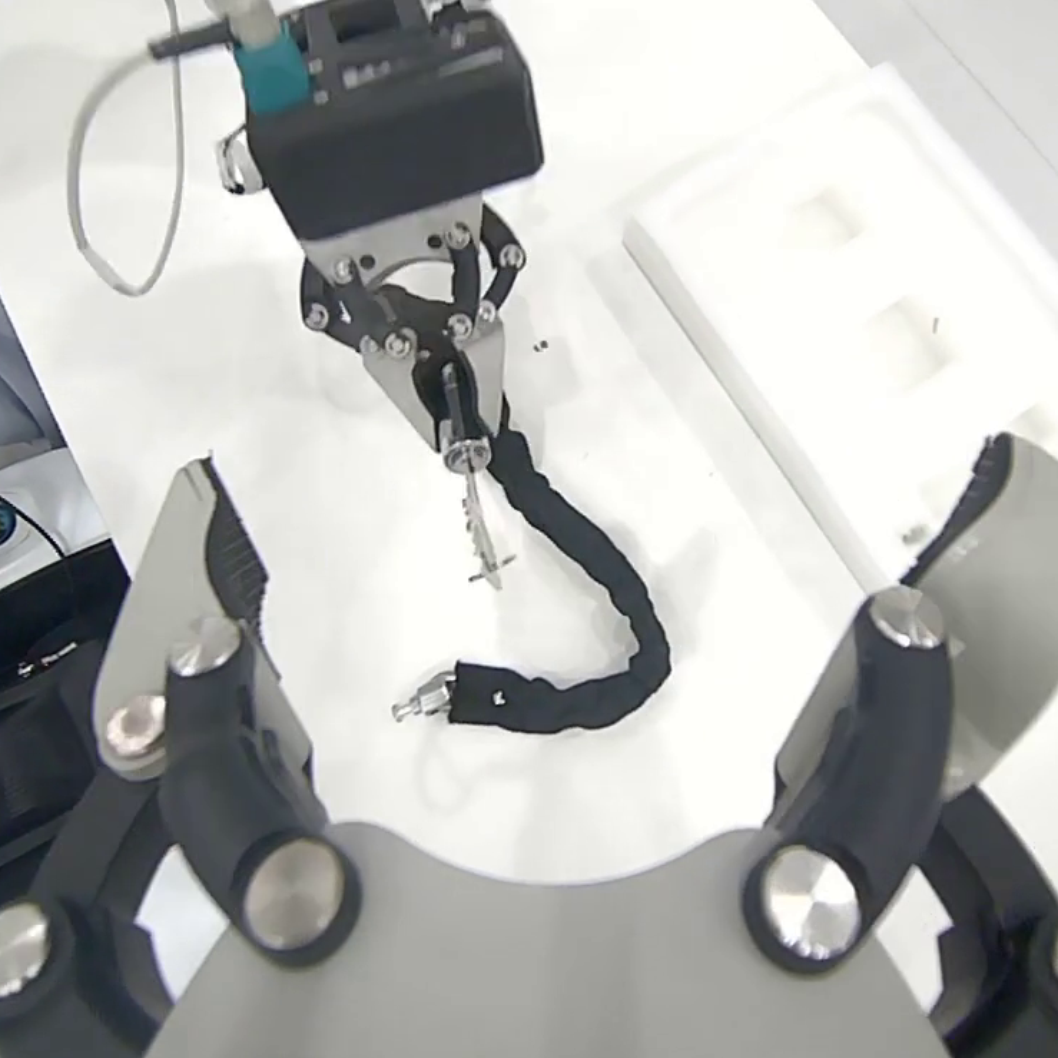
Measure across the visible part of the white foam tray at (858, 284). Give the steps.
Physical size ≈ 21.7 cm
Opposite edges: (763, 443), (1041, 249)
Apparent size = √((1041 − 763)² + (443 − 249)²) = 339 px
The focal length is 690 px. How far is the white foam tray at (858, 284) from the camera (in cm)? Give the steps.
Depth = focal length × physical size / apparent size = 690 × 21.7 / 339 = 44.2 cm
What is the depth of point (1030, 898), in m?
0.075
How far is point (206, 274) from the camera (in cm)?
45.1
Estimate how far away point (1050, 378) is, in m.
0.410
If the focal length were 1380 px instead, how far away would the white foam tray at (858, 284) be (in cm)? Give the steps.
Depth = focal length × physical size / apparent size = 1380 × 21.7 / 339 = 88.3 cm
